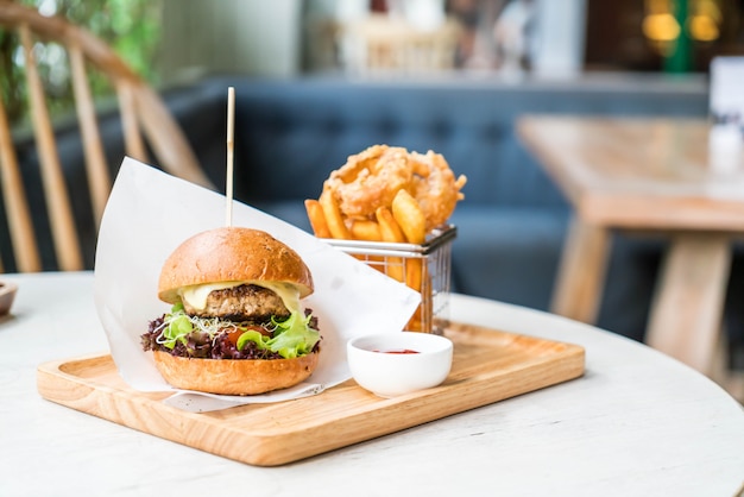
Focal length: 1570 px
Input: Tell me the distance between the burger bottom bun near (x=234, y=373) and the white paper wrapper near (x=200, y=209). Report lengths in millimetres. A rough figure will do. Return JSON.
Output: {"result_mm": 181}
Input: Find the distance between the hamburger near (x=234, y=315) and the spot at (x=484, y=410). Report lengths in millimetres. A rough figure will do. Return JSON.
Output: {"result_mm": 177}
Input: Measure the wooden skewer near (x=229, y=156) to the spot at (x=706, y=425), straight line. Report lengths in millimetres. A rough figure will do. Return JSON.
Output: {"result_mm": 357}
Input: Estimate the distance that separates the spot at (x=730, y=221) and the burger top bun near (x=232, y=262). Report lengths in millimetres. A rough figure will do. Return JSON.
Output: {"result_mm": 697}
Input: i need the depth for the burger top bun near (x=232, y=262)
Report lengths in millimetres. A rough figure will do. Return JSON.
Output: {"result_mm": 1024}
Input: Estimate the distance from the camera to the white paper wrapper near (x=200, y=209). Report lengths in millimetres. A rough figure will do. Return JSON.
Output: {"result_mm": 1140}
